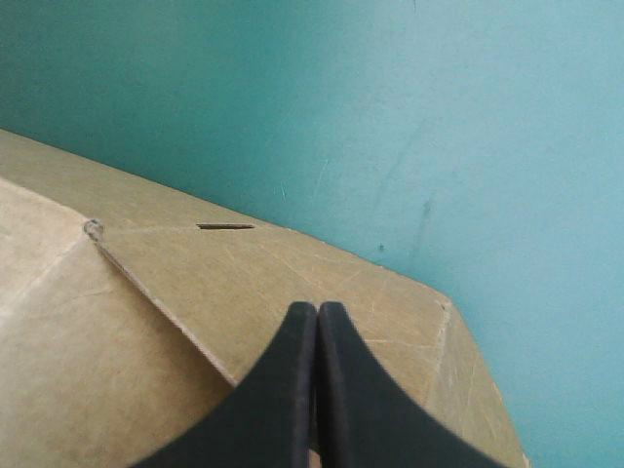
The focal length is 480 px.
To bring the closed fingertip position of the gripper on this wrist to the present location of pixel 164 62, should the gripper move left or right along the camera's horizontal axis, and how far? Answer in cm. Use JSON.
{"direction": "left", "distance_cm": 10.6}

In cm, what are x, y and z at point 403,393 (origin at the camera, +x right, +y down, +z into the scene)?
(1.5, 3.0, 8.0)

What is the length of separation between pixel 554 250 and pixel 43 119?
358mm

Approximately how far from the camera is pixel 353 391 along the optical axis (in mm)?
80

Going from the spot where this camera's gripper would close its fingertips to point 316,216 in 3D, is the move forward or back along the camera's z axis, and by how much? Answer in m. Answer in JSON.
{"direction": "forward", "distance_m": 0.186}

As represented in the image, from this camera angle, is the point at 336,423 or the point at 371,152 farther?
the point at 371,152

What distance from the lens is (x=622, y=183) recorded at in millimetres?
277

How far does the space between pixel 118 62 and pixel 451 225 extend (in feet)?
0.856

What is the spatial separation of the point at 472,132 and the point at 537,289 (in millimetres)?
100

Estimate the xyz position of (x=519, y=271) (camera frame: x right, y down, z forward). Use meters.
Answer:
(0.121, 0.035, 0.282)

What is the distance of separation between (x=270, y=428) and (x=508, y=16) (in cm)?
30.9

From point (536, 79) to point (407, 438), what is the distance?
282mm

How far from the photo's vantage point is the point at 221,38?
340 mm

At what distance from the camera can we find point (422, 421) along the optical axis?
0.072m

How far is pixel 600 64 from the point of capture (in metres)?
0.288

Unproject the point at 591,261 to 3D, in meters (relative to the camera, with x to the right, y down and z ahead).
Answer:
(0.158, 0.029, 0.275)

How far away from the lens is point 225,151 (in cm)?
32.7

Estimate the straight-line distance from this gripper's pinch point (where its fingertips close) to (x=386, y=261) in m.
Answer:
0.180

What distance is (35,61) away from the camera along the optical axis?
367mm

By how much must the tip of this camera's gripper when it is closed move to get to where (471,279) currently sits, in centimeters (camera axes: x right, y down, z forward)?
(9.3, 0.8, 16.4)

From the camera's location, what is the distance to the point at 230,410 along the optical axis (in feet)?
0.240

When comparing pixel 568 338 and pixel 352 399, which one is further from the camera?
pixel 568 338

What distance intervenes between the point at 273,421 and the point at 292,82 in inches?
11.03

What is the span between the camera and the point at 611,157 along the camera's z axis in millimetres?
280
